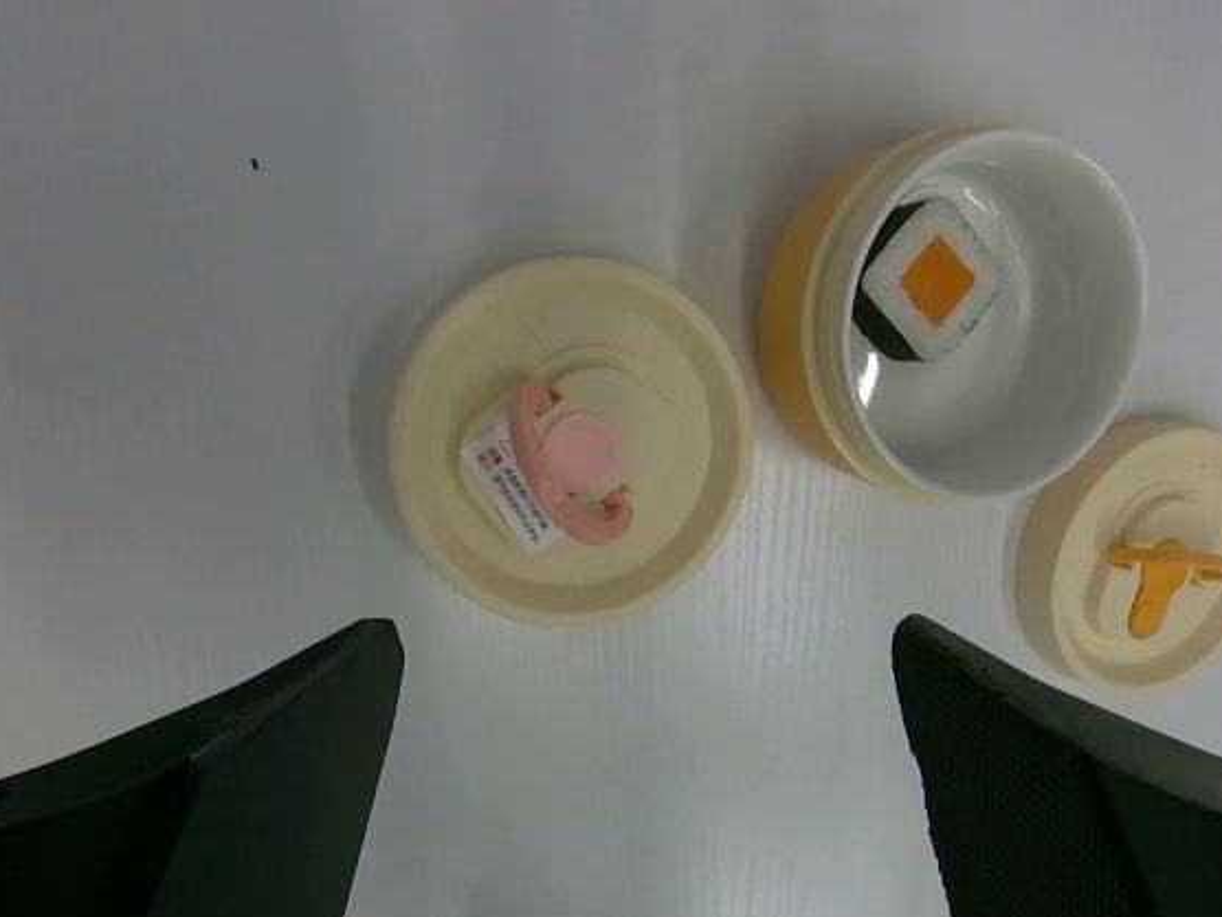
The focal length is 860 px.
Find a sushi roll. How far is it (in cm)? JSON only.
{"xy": [932, 275], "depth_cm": 26.5}
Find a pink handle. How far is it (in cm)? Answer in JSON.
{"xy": [530, 401], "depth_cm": 24.8}
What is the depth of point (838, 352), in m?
0.241
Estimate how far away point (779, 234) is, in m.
0.282
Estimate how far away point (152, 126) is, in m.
0.224
